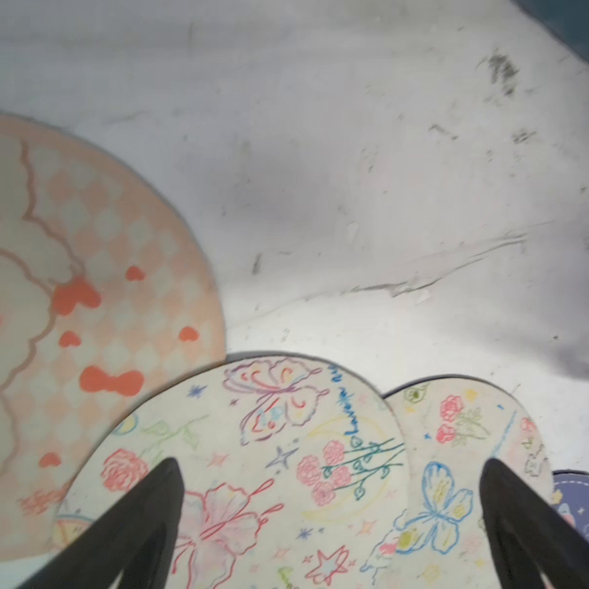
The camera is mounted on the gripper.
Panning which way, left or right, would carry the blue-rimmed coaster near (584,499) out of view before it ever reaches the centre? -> left
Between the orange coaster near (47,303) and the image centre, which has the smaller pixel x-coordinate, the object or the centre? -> the object
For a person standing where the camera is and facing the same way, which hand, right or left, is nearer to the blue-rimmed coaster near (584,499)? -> right
